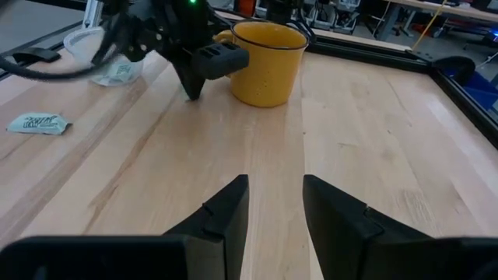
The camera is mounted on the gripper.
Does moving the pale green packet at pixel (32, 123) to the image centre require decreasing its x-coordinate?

No.

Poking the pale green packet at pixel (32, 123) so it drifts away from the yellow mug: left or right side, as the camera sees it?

Right.

